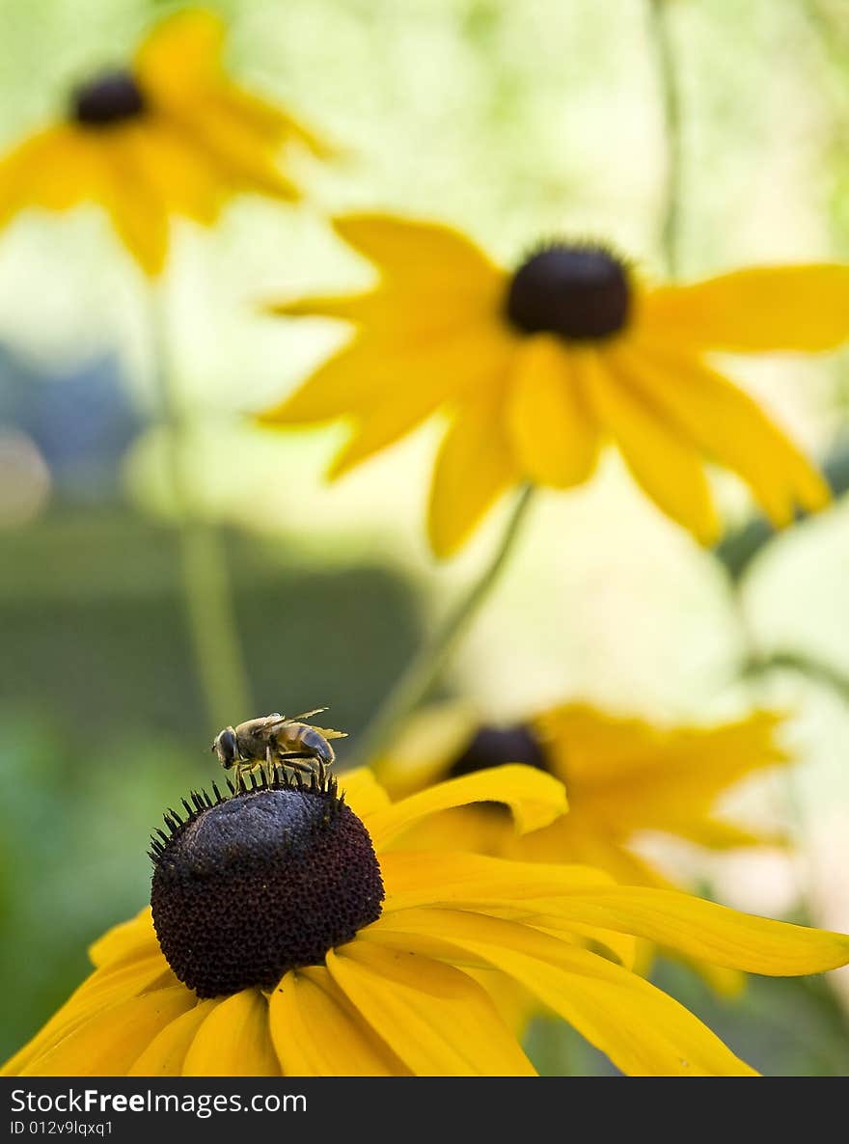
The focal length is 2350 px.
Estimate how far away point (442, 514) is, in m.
0.276
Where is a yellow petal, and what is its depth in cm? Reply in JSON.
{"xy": [588, 995], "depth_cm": 17.9}
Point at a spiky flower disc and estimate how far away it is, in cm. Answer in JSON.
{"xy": [260, 882], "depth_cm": 19.6}
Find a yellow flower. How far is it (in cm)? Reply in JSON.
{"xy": [597, 786], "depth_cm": 29.2}
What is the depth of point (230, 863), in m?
0.197
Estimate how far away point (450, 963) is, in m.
0.190
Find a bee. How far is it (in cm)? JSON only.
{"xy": [276, 745], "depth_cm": 21.7}
